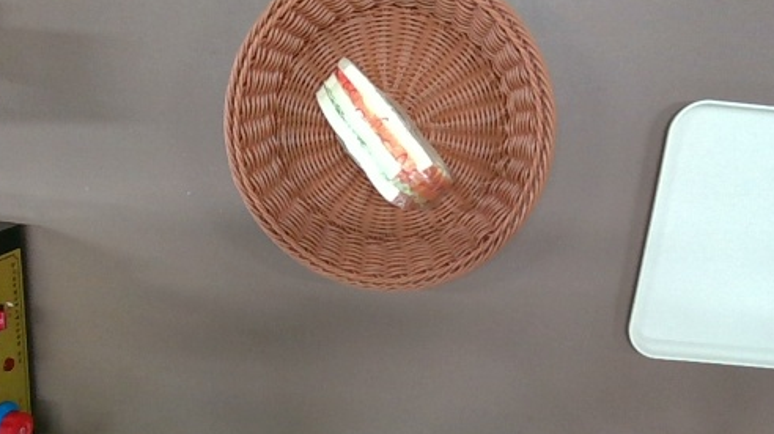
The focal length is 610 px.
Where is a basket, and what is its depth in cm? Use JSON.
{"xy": [279, 167], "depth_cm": 58.7}
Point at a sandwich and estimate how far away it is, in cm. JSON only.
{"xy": [381, 134], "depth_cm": 49.5}
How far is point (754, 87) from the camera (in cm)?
57.4
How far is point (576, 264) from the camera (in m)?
0.62
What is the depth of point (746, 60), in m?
0.57
